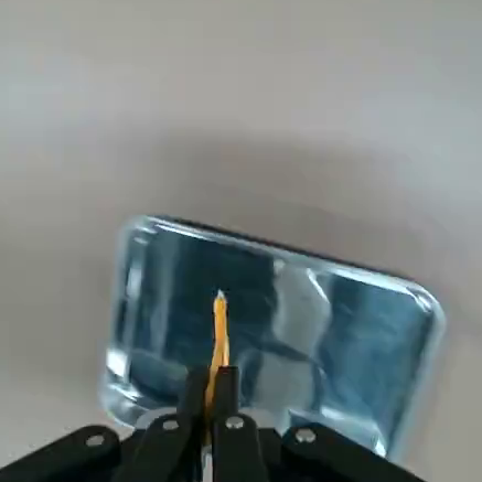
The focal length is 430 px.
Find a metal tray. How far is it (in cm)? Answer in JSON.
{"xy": [334, 340], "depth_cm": 35.7}
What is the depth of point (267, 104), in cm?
34.2
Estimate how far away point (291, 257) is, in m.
0.352
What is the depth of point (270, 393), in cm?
38.1
